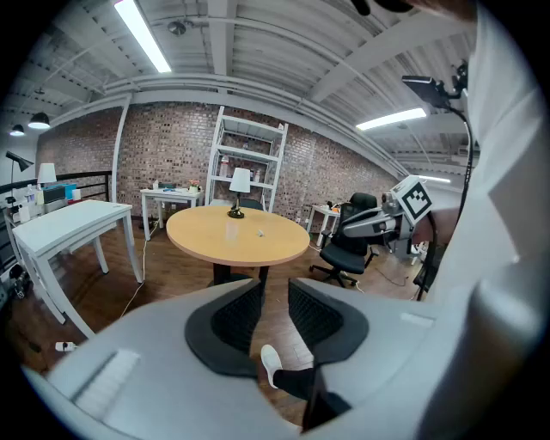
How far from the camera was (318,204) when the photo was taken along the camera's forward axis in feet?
10.170

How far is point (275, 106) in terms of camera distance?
211.7 centimetres

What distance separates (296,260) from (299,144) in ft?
7.627

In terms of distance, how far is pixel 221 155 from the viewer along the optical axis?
6.972 ft

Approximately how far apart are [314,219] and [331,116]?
7.586ft

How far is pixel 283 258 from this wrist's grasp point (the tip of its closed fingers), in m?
0.479

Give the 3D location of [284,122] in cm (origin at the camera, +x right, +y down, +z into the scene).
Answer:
(18.1, -196.1, 229.6)

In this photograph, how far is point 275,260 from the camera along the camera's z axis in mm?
544

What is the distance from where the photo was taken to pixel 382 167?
348.1 cm

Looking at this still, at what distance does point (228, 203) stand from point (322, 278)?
188.6 centimetres

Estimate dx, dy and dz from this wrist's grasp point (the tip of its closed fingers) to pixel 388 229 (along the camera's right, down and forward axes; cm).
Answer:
(21.3, -3.2, 9.7)

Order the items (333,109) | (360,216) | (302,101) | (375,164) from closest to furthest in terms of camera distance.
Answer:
(360,216) → (302,101) → (333,109) → (375,164)

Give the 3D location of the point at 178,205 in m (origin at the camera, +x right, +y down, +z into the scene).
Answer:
(-1.889, -0.241, 2.161)

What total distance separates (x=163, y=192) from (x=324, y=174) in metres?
3.138

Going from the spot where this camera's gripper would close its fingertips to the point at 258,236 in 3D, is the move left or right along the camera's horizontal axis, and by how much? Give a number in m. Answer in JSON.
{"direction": "left", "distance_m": 0.111}

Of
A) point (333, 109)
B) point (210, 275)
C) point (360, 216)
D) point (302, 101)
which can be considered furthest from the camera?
point (333, 109)

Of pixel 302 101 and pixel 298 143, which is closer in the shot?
pixel 302 101

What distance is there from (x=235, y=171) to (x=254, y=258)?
0.683m

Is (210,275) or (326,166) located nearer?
(210,275)

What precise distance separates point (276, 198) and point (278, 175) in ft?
2.756

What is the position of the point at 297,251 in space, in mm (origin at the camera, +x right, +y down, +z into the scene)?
(114, 173, 660)

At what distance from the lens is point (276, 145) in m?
2.397

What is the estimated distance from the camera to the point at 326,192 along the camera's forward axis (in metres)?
3.077

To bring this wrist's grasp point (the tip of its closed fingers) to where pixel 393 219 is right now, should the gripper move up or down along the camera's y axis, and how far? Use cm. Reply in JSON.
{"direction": "up", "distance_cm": 5.1}

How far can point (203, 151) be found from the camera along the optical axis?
6.690 ft

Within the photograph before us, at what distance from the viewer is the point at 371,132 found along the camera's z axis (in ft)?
8.186
